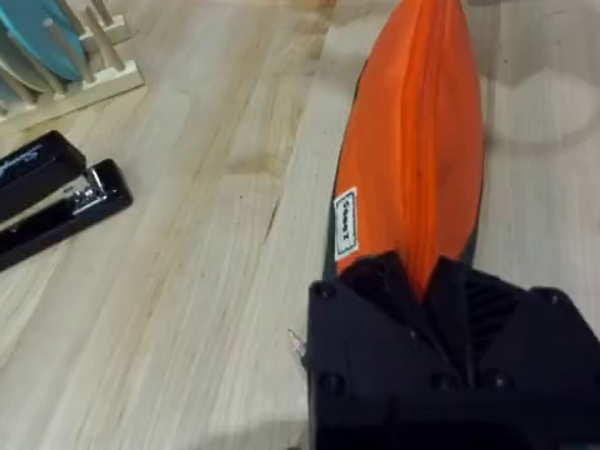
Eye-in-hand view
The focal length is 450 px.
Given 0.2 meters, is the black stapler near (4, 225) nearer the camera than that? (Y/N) N
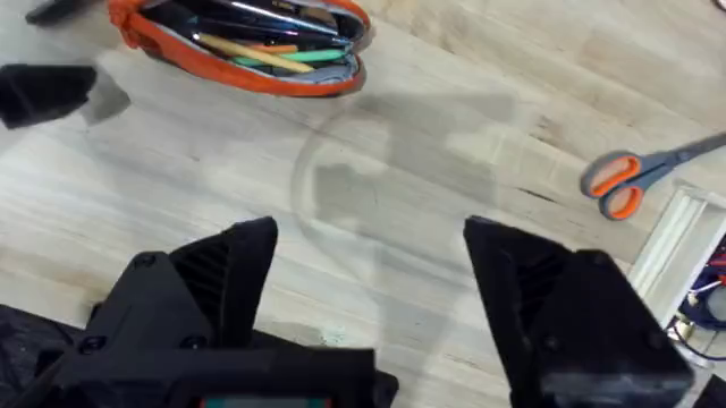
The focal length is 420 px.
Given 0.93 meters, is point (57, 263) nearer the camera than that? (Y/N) Y
